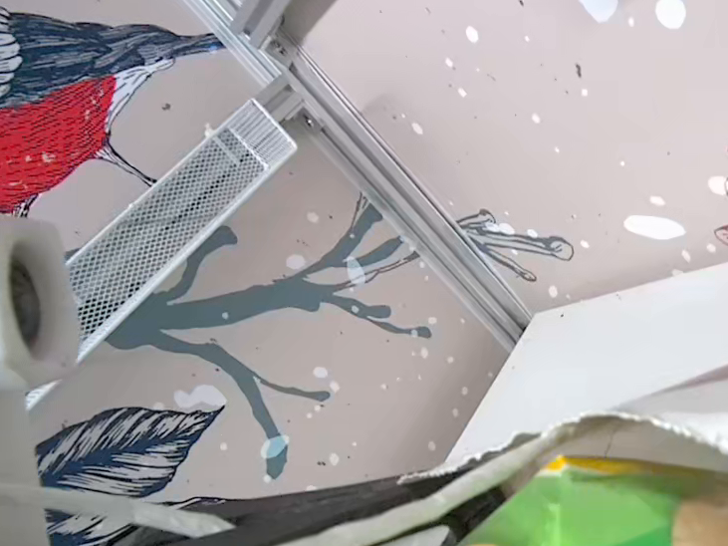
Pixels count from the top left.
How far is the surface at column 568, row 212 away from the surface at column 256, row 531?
Roughly 59.3 cm
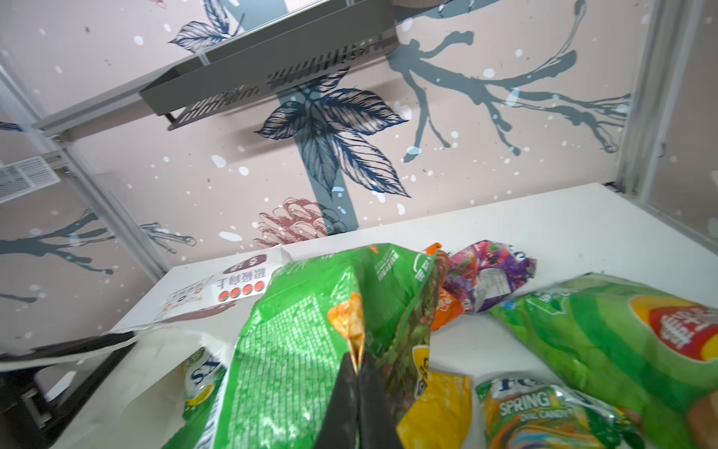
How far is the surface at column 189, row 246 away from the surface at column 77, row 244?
Roughly 22.8 cm
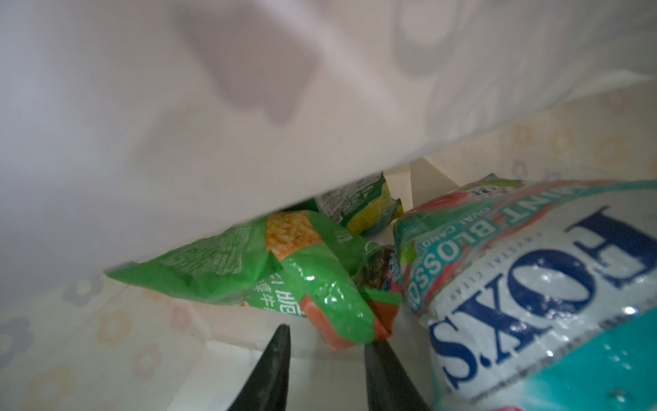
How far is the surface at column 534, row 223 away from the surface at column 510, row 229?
Roughly 0.6 cm
